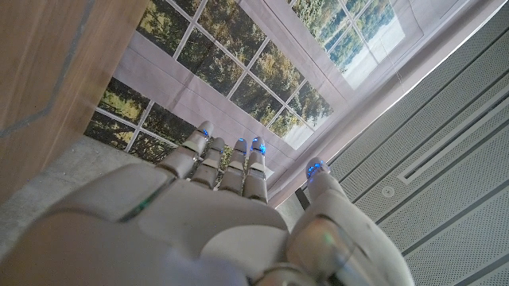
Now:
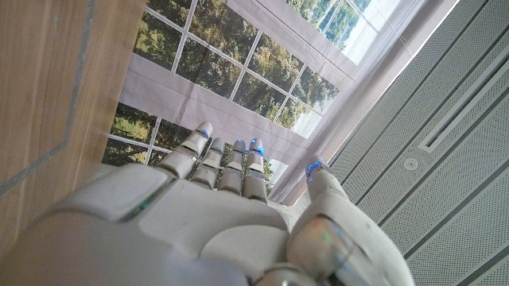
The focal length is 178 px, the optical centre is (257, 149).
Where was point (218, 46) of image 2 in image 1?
[224, 43]
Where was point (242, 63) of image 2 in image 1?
[246, 64]
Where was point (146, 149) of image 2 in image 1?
[133, 130]
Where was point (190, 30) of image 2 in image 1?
[198, 21]
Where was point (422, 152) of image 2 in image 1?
[400, 182]
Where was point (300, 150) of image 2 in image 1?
[287, 160]
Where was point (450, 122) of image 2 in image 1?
[429, 160]
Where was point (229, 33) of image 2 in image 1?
[237, 33]
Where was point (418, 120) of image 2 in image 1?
[401, 152]
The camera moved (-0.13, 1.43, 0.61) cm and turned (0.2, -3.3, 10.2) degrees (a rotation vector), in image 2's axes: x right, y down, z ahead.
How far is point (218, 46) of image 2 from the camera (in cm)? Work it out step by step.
In image 1: (224, 43)
Lens distortion: small, but non-square pixels can throw off triangulation
Depth ≈ 55.3 cm
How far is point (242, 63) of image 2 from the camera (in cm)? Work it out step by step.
In image 1: (246, 64)
Lens distortion: small, but non-square pixels can throw off triangulation
Depth ≈ 59.3 cm
